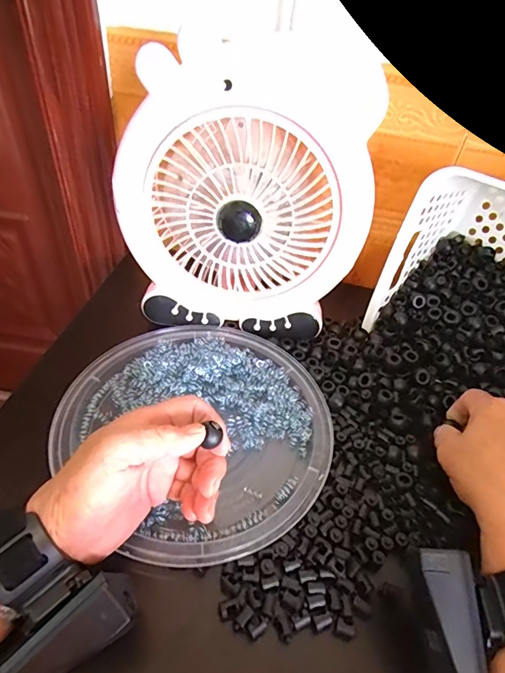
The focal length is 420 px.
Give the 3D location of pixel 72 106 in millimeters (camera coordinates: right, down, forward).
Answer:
(-210, -268, 494)

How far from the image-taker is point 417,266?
1.585 feet

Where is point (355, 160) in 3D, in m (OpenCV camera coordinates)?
(0.092, -0.157, 0.379)

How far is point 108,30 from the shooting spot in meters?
0.436

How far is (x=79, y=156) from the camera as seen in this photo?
54.0 centimetres

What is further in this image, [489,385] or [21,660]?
[489,385]

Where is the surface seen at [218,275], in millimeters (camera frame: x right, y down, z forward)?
(-36, -65, 447)

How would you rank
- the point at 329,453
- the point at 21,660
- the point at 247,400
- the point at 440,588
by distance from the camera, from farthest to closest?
the point at 247,400
the point at 329,453
the point at 440,588
the point at 21,660

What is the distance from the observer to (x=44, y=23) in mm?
432

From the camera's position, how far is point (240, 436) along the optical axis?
378 mm

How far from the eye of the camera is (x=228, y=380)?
42.2 centimetres

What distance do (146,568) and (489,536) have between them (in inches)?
9.04

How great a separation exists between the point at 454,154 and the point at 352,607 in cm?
44.0

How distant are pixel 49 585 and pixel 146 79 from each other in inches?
14.66

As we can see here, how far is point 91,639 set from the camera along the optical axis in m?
0.229

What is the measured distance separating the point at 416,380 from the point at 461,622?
0.221 meters

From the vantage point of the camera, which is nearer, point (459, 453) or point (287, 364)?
point (459, 453)

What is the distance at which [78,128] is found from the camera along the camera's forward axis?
51.5cm

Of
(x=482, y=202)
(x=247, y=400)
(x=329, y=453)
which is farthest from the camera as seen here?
(x=482, y=202)

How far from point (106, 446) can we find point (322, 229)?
28.2 centimetres

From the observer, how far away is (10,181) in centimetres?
86.1

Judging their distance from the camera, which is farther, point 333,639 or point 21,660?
point 333,639

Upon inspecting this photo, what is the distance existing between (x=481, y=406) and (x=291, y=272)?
218 millimetres
